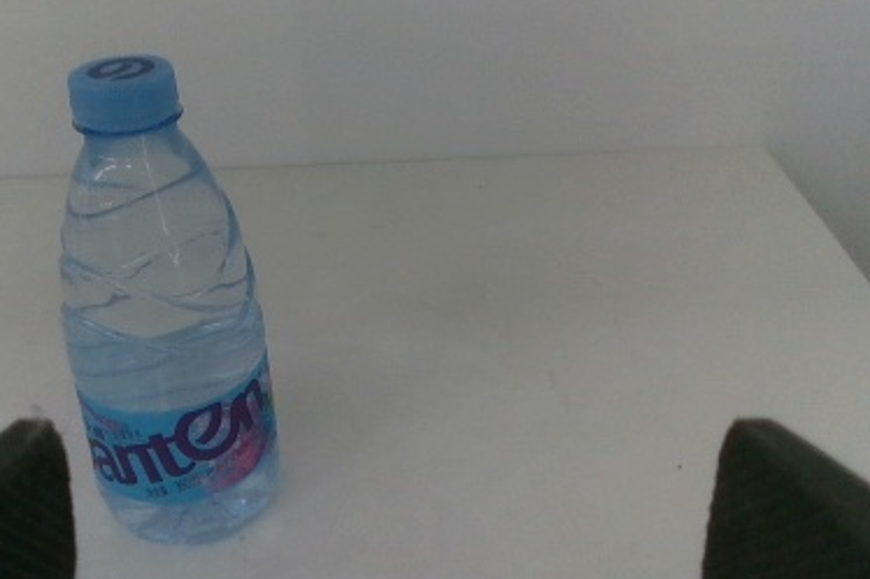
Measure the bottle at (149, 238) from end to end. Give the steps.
Actual size ≈ 16.6 cm
Edge pixels: (122, 56), (196, 541)
Apparent size = √((196 − 122)² + (541 − 56)²) = 491 px
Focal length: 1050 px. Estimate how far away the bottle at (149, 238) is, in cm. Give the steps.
Distance = focal length × actual size / apparent size = 1050 × 16.6 / 491 = 35.5 cm
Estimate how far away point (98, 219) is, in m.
0.318
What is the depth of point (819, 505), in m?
0.093
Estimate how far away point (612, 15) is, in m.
0.602
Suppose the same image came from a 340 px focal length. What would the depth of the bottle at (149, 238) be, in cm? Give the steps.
Distance = focal length × actual size / apparent size = 340 × 16.6 / 491 = 11.5 cm
